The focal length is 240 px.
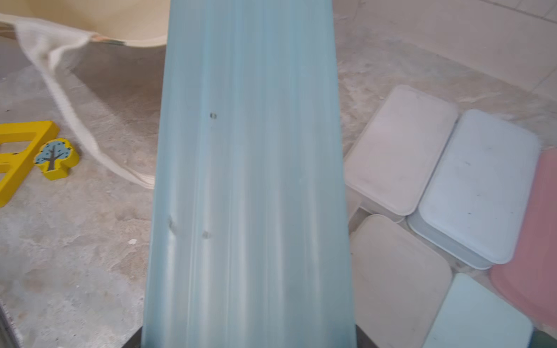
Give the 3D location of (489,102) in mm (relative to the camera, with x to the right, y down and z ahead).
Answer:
(323, -101, 431)

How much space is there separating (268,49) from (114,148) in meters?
0.32

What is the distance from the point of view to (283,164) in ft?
0.27

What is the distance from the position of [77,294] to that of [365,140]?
1.214ft

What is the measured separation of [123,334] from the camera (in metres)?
0.20

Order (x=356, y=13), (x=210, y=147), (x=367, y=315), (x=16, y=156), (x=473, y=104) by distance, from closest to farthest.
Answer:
(x=210, y=147)
(x=367, y=315)
(x=16, y=156)
(x=473, y=104)
(x=356, y=13)

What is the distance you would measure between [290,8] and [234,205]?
3.18 inches

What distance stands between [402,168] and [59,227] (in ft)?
1.36

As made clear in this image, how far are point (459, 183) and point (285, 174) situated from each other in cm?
30.1

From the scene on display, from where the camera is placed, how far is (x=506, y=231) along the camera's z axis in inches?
10.83

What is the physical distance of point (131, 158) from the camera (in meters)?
0.31

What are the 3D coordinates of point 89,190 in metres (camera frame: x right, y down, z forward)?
(-0.245, 0.020, 0.277)

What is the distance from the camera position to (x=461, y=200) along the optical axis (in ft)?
0.95

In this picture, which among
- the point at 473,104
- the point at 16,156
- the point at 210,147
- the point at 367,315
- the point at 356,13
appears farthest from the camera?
the point at 356,13

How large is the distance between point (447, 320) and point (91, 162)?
43.8cm

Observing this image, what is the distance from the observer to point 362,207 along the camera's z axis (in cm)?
30.0

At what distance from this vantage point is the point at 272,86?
0.303ft

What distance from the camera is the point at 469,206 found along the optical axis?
0.943 ft

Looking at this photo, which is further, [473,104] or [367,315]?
[473,104]

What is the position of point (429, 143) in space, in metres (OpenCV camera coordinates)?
(0.187, -0.034, 0.334)

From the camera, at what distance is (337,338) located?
6.6cm

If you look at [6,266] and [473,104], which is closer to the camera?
[6,266]
